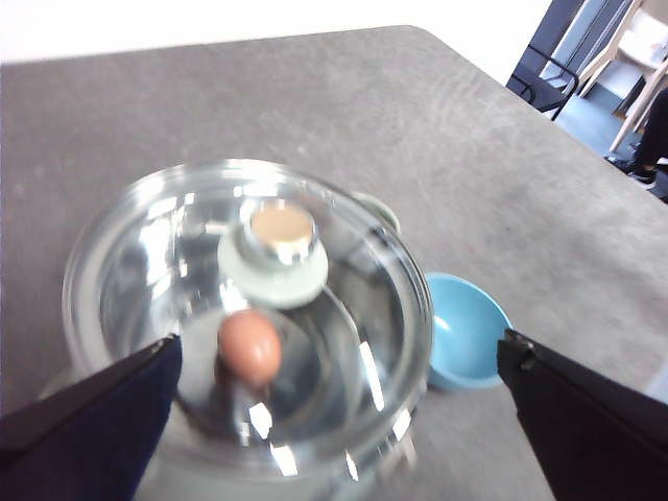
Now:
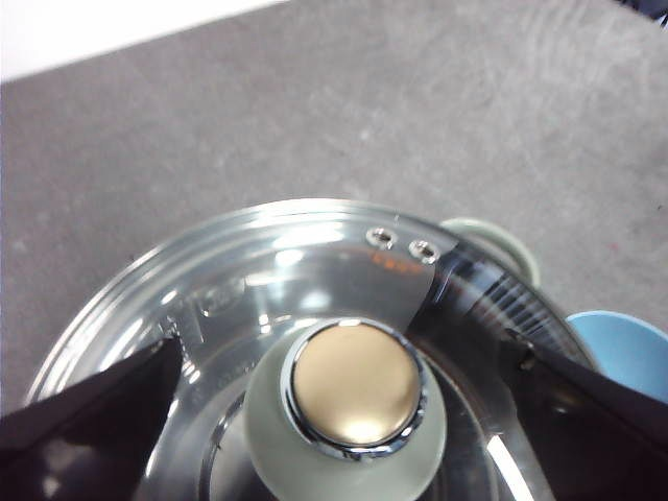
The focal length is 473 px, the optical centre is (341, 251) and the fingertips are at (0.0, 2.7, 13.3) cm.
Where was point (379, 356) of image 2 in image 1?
[294, 221]
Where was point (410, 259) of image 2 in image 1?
[320, 200]
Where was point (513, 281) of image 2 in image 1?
[382, 227]
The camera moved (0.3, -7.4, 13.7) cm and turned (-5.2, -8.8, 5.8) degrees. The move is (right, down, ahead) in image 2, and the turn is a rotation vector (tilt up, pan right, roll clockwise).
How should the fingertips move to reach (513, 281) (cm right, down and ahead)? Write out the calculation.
In image 1: (382, 227)
Lens distortion: small
Without the rotation = (382, 227) rotated by (5.2, 8.8, -5.8) degrees = (452, 175)
Parallax in y = 175 - 281 = -106 px
Pixels from centre = 175 - 251 = -76 px
Depth = (focal length * move down - pixels from centre * move ahead) / parallax = (473 * (-7.4) - (-76) * 13.7) / (-106) = (-3500.2 - (-1041.2)) / (-106) = -2459 / (-106) = 23.2 cm
Right of the camera = (x - centre x) * depth / focal length = (513 - 341) * 23.2 / 473 = 8.4 cm
Down from the camera = (y - centre y) * depth / focal length = (281 - 251) * 23.2 / 473 = 1.5 cm
Offset = (right, down, depth) - fingertips = (8.4, 1.5, 23.2) - (0.0, 2.7, 13.3) = (8.4, -1.2, 9.9) cm
Between the fingers? no
